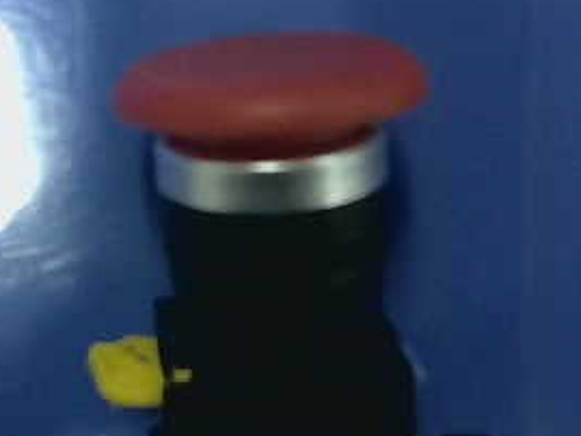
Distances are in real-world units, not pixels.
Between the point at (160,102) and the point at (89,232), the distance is 34 millimetres.
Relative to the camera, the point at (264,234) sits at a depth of 122 millimetres.
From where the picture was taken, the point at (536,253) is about 156 millimetres away.
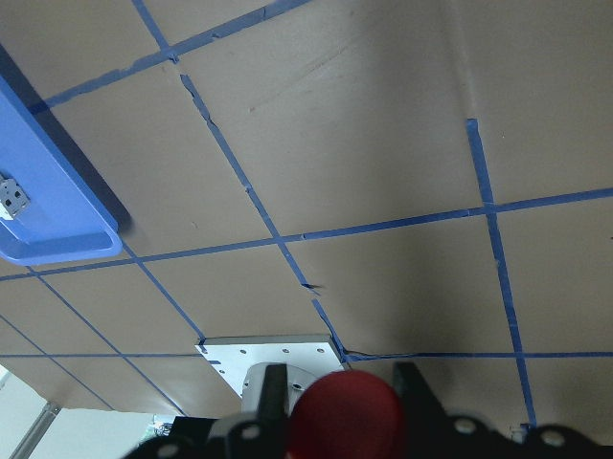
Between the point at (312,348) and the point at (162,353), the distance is 330 millimetres.
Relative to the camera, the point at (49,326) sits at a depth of 883 millimetres.
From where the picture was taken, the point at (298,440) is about 135 millimetres away.
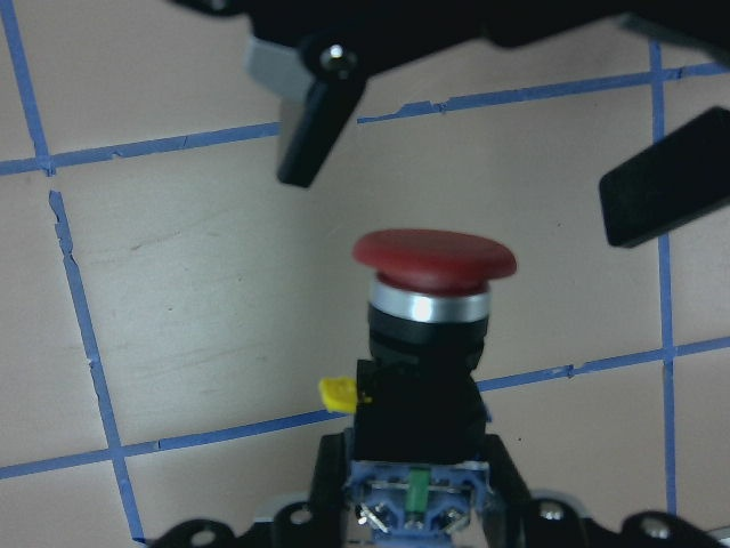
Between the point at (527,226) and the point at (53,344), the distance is 395 millimetres.
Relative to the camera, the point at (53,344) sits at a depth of 420 millimetres.
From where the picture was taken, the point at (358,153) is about 417 millimetres away.
